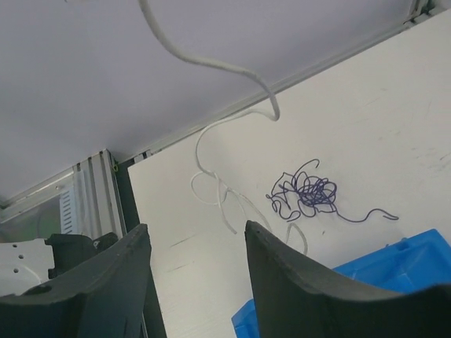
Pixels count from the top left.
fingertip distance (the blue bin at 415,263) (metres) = 0.321
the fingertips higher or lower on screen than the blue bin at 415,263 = higher
